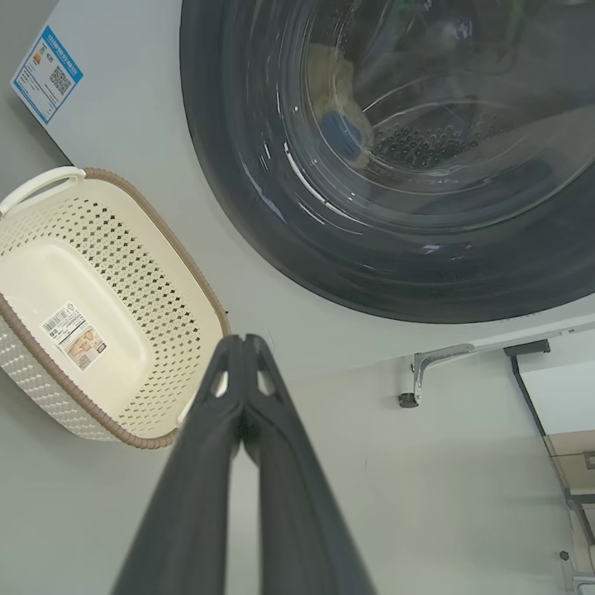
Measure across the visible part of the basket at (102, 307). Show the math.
True size ≈ 23.2 cm
Endpoints: (15, 382), (178, 243)
Size in pixels = √((178 − 15)² + (382 − 243)²) = 214 px
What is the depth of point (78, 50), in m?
0.453
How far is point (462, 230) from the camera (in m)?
0.411
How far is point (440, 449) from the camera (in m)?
1.377
